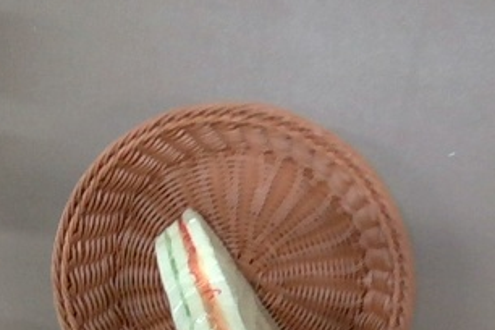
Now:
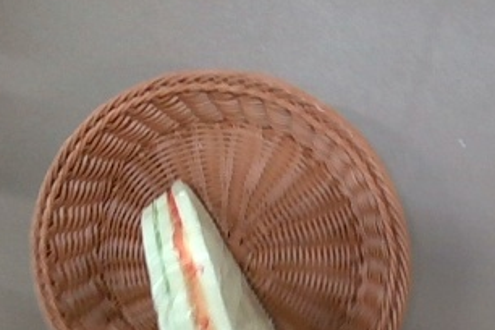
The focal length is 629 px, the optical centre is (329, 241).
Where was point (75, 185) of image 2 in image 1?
[90, 219]
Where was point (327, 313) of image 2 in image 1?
[336, 323]
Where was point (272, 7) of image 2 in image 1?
[265, 39]
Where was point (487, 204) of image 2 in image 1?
[480, 210]
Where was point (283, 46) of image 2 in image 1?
[278, 75]
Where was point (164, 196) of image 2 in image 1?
[175, 224]
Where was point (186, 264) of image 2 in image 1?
[203, 287]
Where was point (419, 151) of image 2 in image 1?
[412, 164]
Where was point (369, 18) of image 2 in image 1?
[357, 44]
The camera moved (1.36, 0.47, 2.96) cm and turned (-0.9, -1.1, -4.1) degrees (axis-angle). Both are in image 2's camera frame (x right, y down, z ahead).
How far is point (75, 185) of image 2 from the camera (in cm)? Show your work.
Match in image 1: (90, 219)
Lens distortion: small
Without the rotation = (90, 219) rotated by (0.9, 1.1, 4.1) degrees = (106, 193)
Disparity in x = 106 - 75 = 31 px
Pixels from centre = 106 - 329 = -223 px
Depth = (focal length × move right - pixels from centre × move ahead) / disparity = (629 × 1.36 - (-223) × 2.96) / 31 = (855.44 - (-660.08)) / 31 = 1515.52 / 31 = 48.9 cm
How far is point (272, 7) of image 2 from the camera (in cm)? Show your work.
Match in image 1: (265, 39)
Lens distortion: small
Without the rotation = (265, 39) rotated by (0.9, 1.1, 4.1) degrees = (292, 25)
Disparity in x = 292 - 272 = 20 px
Pixels from centre = 292 - 329 = -37 px
Depth = (focal length × move right - pixels from centre × move ahead) / disparity = (629 × 1.36 - (-37) × 2.96) / 20 = (855.44 - (-109.52)) / 20 = 964.96 / 20 = 48.2 cm
